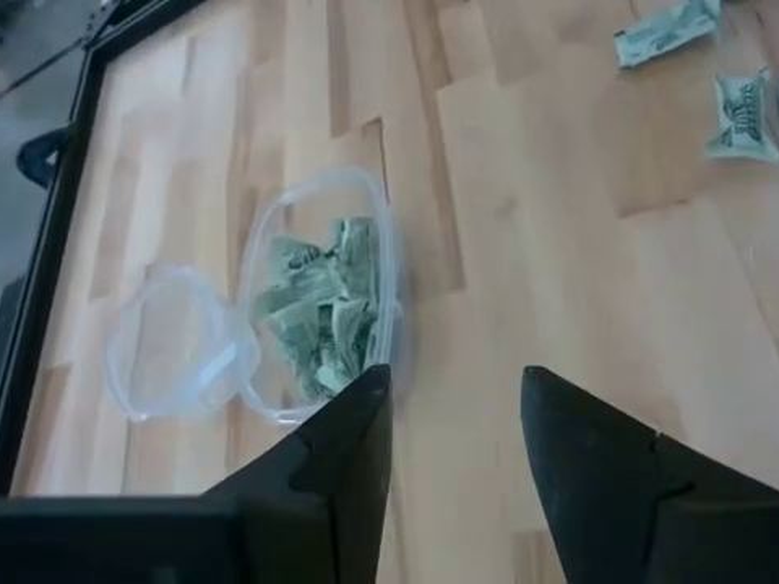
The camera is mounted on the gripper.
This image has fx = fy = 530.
Prompt: Quick check: is the end effector to the left of the container at (195,357)?
Response: No.

Prompt: When the pale green Stevia packet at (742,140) is moved over to the container at (195,357), does it end up farther from the camera or closer to it?
Response: Farther.

Prompt: quick one: does the pale green Stevia packet move right or left to get to the container at (195,357)?
Response: Left.

Prompt: Considering only the image's vertical axis, to reach the container at (195,357), which way does the pale green Stevia packet need to move?
Response: Down.

